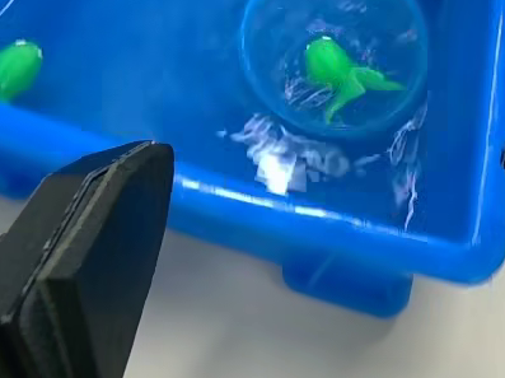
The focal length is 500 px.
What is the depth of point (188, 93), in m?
0.186
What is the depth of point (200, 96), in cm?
18.6
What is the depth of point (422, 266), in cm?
11.4
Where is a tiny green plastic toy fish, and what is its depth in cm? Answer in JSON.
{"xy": [10, 70], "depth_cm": 16.6}
